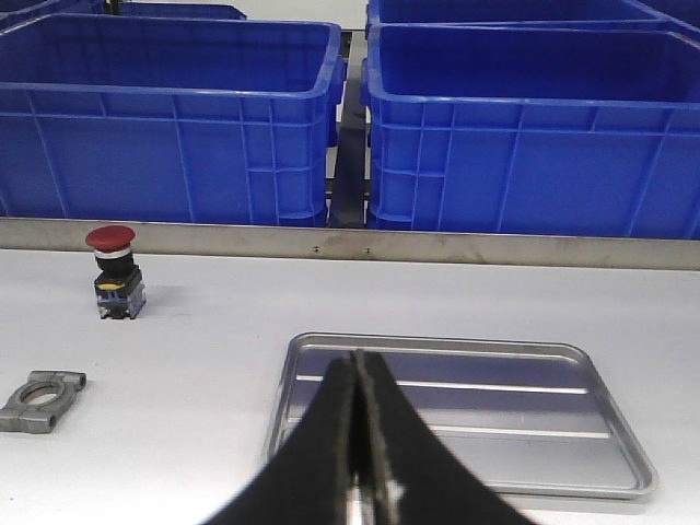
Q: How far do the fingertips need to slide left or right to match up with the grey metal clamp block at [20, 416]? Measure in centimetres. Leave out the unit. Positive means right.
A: -21.7
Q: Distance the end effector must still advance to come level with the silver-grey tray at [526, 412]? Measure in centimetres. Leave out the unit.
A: 21.9
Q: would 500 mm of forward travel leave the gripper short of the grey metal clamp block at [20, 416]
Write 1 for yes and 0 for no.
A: 0
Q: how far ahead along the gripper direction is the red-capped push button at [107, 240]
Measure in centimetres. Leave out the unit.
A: 32.8
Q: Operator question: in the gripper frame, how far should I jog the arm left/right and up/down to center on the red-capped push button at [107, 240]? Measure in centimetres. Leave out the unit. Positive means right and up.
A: (-20.5, -8.0)
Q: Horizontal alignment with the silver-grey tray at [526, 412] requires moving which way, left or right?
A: right
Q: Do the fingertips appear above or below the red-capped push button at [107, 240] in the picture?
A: below
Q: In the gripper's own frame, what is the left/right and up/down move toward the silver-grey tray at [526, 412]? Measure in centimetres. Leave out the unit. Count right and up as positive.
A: (12.2, -17.0)
